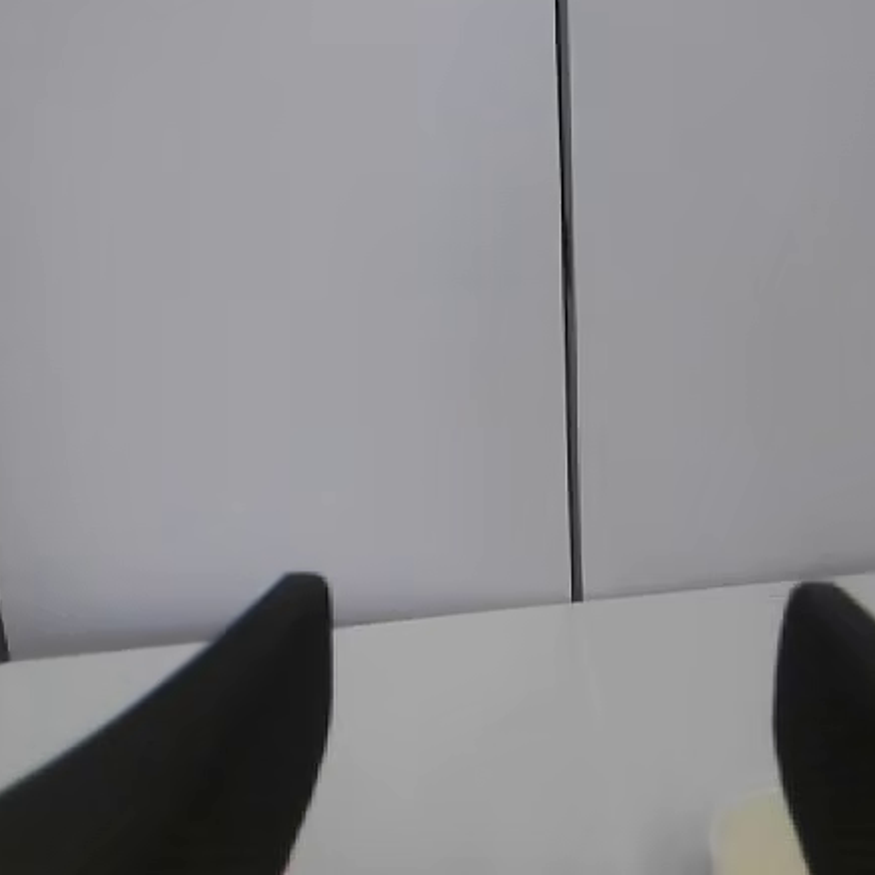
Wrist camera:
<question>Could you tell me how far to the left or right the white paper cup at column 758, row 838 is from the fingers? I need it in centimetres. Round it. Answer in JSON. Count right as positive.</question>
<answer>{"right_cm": 8}</answer>
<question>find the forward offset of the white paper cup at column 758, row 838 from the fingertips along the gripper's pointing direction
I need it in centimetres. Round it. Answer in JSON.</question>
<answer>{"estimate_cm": 18}</answer>
